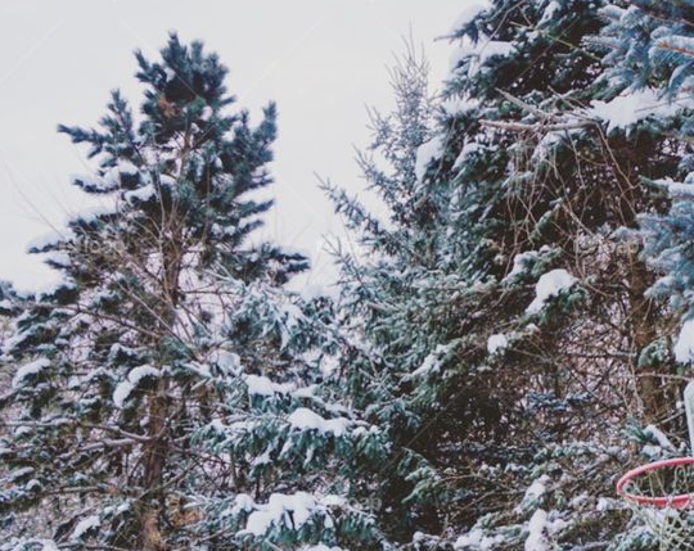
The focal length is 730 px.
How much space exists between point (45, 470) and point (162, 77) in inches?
216

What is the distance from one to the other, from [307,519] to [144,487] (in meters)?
2.99

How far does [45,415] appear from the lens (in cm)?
910

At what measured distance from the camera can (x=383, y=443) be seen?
7753 millimetres

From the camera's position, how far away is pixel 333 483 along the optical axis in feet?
28.0

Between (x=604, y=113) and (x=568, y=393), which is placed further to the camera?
(x=568, y=393)

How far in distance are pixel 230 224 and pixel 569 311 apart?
4793 mm

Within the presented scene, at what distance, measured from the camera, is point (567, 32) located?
786 centimetres

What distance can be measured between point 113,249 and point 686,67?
699cm

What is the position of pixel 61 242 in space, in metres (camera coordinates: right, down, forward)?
(-3.54, -0.40, 9.02)

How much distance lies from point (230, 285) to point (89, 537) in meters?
3.48

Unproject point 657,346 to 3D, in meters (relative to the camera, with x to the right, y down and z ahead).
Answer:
(2.87, 0.67, 6.83)

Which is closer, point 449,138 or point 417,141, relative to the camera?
point 449,138

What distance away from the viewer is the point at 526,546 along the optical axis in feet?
18.8

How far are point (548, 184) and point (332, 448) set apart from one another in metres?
3.70

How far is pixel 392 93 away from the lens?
41.1 ft

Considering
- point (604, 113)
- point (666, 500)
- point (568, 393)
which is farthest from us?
point (568, 393)

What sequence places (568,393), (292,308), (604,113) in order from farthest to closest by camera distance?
1. (568,393)
2. (292,308)
3. (604,113)

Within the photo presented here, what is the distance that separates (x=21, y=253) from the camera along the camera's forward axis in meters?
8.95

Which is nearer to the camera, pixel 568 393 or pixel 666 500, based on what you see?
pixel 666 500

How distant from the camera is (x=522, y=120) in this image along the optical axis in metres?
7.86

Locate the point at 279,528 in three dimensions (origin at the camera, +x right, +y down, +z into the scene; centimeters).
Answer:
(-61, 228, 637)

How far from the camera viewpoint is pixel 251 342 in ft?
28.7
